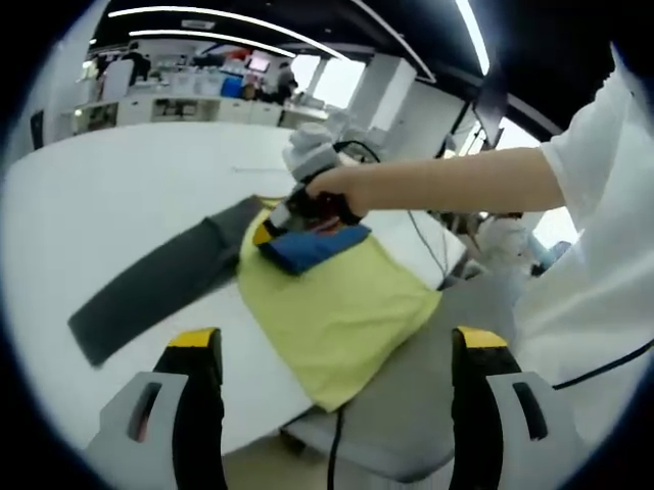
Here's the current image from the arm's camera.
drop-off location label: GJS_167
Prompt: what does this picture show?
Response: someone's arm reaching over a white table with a handheld device, above some yellow-green, blue and dark grey fabric.

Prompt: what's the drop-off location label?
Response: GJS_167

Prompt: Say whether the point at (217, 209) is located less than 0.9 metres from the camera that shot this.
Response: Yep

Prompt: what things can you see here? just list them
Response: white table, yellow-green cloth, dark grey fabric, blue cloth, gripper jaws, person's arm, cables, ceiling lights

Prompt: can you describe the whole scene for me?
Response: a yellow-green cloth, a dark grey piece of fabric and a blue folded cloth lie on a white table, with the yellow-tipped jaws of a gripper in the foreground. a person in white reaches in from the right, holding a device over the fabric. behind them is a bright room with long ceiling lights, a counter and a few people.

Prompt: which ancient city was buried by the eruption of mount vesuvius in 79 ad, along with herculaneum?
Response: pompeii

